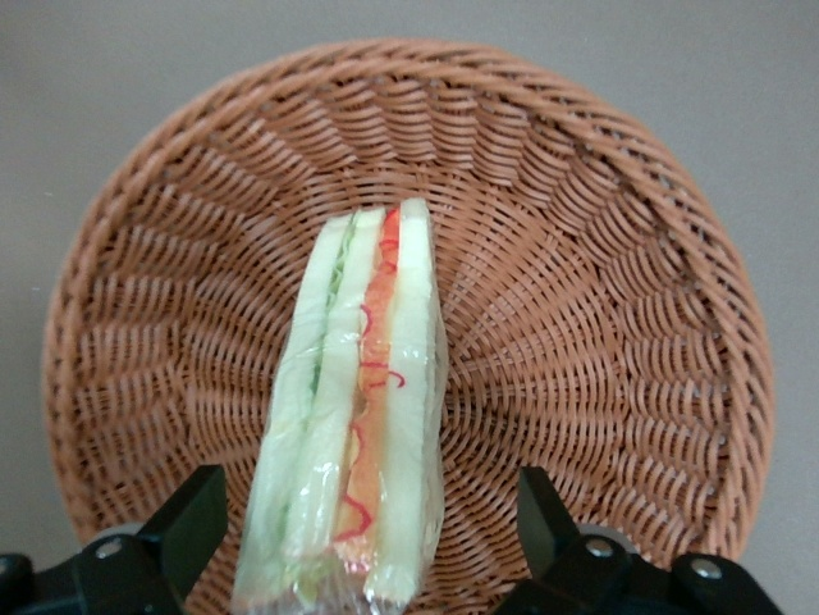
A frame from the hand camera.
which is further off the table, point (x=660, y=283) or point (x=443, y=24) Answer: point (x=660, y=283)
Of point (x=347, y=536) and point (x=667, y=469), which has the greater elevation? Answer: point (x=347, y=536)
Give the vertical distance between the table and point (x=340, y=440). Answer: 0.110 metres
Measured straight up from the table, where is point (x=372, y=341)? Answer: 0.086 metres
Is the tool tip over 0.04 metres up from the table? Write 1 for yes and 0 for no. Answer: 1
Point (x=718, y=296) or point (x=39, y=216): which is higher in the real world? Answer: point (x=718, y=296)
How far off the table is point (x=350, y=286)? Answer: 0.067 metres
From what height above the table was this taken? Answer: 0.246 metres
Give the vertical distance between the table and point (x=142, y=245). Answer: 0.041 metres
